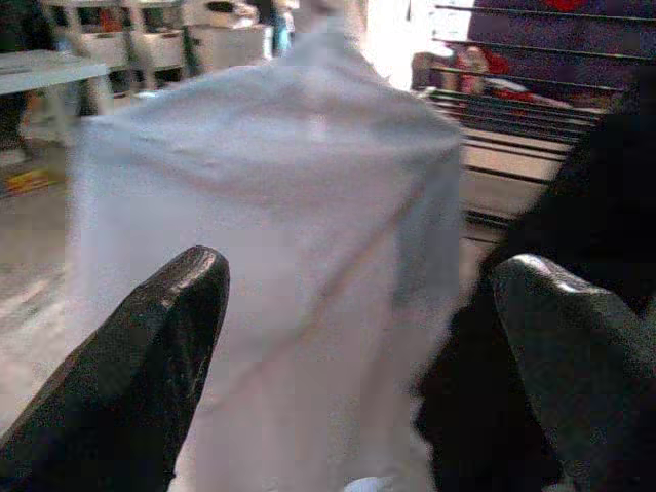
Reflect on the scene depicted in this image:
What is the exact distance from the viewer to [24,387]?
87.7 centimetres

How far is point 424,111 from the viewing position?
1.269ft

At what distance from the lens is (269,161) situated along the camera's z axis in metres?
0.332

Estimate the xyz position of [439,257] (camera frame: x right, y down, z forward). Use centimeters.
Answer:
(13.0, 1.3, 48.0)

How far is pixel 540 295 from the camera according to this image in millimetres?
83

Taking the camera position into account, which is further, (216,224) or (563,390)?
(216,224)

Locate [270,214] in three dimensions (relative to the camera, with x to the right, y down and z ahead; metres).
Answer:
(-0.048, -0.027, 0.348)

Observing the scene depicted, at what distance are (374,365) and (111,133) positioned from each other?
1.272 ft

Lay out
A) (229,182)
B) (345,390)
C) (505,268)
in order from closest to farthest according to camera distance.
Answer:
(505,268) < (229,182) < (345,390)

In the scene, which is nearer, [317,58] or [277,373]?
[317,58]

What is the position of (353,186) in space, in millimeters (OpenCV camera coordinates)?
(24, -54, 378)

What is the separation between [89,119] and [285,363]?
284 millimetres

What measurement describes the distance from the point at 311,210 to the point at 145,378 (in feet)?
1.009

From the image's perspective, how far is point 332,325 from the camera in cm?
44.1

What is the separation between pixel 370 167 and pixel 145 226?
0.197 m

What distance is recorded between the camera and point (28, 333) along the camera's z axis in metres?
0.989

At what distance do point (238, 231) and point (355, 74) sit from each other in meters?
0.162

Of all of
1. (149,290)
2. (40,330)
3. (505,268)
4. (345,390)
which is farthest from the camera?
(40,330)

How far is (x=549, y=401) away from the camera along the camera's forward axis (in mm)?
82

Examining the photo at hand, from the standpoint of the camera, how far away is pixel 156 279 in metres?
0.079

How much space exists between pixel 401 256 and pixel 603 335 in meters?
0.389

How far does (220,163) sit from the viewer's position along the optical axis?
314mm
